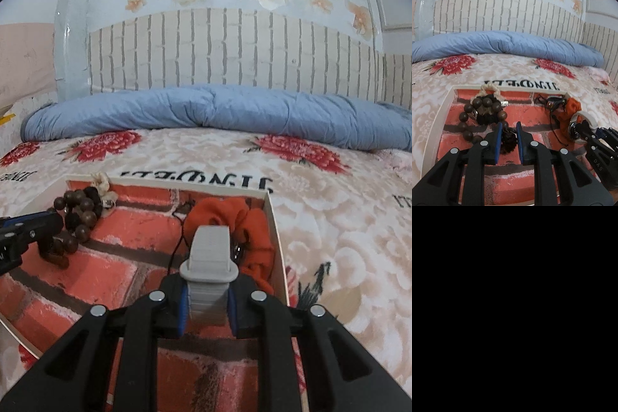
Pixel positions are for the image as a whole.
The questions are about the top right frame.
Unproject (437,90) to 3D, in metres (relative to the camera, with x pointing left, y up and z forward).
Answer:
(0.230, 0.036, 0.224)

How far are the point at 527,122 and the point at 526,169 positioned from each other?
9.9cm

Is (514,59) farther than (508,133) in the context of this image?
Yes

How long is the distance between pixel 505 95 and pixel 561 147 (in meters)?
0.180

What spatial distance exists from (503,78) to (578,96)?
0.966 ft

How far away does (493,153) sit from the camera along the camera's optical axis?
0.067 meters

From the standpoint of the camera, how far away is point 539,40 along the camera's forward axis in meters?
0.596

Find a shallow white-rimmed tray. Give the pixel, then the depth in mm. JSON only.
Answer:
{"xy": [445, 107], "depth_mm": 168}

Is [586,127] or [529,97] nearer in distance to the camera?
[586,127]

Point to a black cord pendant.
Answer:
[552, 103]

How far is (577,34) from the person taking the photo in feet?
2.852

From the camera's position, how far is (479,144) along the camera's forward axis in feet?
0.240

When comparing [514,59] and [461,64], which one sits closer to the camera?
[461,64]

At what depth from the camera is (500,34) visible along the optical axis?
0.525 meters

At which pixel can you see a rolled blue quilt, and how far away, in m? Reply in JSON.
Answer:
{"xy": [499, 45], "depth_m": 0.514}

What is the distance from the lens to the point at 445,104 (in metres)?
0.167

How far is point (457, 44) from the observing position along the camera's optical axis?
1.427ft

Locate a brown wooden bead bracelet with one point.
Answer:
[483,109]

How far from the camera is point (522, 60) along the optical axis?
519mm

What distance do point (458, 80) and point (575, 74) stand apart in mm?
647

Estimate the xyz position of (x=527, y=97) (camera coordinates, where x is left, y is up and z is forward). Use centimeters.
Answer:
(-3.4, 1.5, 26.4)
